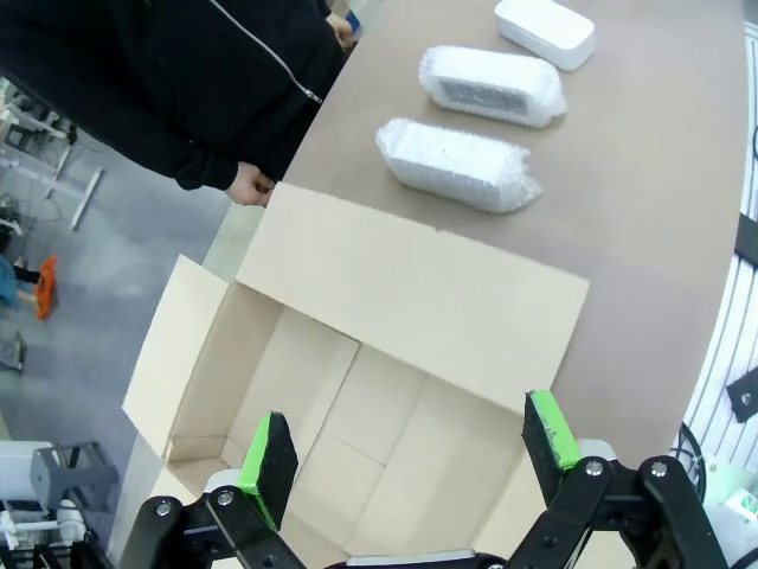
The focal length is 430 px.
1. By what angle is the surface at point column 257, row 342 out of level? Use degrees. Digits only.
84
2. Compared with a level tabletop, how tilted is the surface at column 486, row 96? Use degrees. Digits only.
89
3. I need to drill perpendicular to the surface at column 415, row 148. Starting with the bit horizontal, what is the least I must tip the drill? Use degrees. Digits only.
88
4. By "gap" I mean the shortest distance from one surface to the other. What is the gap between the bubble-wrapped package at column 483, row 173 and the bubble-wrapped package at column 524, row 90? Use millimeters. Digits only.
62
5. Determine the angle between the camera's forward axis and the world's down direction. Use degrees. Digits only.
26
